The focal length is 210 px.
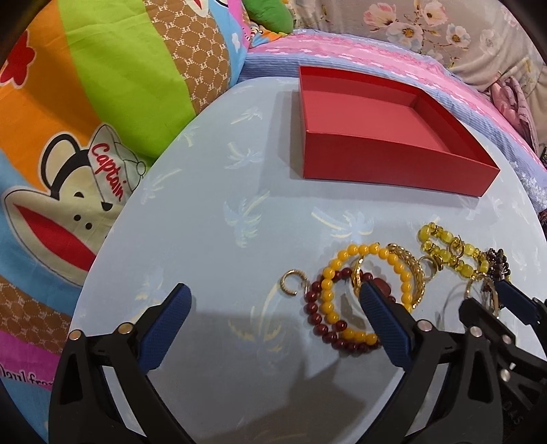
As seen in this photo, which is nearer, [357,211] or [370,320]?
[370,320]

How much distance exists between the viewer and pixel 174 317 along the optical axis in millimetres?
89

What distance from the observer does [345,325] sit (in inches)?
4.37

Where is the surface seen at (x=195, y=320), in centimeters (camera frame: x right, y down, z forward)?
(-5.1, 6.5, 12.1)

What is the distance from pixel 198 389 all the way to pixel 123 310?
0.082 m

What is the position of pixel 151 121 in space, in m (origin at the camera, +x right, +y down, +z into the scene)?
(-0.157, -0.129, 0.215)

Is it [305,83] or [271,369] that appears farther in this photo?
[305,83]

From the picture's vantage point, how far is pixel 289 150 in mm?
213

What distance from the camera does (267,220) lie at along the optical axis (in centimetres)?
16.4

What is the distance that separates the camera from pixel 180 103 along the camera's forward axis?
0.815 feet

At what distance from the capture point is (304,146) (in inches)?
6.21

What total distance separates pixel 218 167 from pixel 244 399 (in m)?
0.198

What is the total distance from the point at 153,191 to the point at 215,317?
0.140 metres

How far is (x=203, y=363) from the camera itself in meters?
0.105

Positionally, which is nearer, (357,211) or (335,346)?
(335,346)

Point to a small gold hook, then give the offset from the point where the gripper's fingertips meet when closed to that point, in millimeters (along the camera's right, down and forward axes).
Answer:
[290, 281], offset (12, 5, 5)

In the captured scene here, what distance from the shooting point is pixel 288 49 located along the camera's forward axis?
17.20 inches

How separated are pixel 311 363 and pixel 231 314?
0.060m
